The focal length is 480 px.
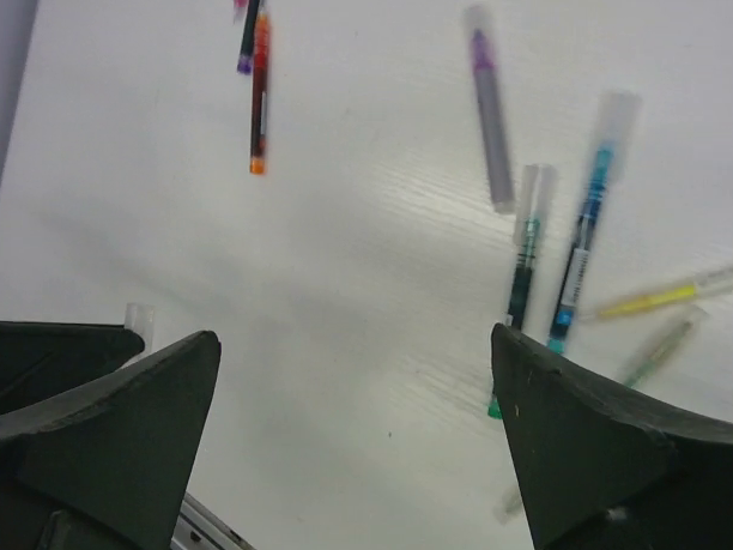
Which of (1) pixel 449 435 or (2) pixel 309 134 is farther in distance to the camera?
(2) pixel 309 134

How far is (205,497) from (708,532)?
372 mm

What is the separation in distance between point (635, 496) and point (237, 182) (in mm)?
326

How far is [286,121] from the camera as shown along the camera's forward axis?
0.329 meters

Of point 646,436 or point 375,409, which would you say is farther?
point 375,409

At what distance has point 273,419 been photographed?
0.332 meters

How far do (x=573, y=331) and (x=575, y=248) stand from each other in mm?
43

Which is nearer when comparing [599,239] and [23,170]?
[599,239]

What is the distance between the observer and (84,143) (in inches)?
16.90

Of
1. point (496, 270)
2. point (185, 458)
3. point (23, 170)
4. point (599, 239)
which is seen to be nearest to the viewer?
point (185, 458)

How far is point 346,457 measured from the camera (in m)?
0.305

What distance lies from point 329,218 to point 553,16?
17.2 cm

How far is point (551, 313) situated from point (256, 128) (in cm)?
23.3

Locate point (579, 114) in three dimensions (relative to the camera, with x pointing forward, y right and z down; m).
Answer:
(0.245, 0.111, -0.084)

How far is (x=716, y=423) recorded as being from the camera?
0.248ft

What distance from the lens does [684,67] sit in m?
0.224

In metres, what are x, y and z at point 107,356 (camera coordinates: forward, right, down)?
(0.232, -0.128, 0.040)

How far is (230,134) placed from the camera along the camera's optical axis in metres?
0.351

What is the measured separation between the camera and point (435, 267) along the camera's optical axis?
0.280 meters

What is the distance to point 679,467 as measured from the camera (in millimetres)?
60

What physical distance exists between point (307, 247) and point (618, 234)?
0.614ft

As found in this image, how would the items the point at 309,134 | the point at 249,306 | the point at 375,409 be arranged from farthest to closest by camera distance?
1. the point at 249,306
2. the point at 309,134
3. the point at 375,409

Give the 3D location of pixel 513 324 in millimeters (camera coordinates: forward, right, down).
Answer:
(256, 80, 27)
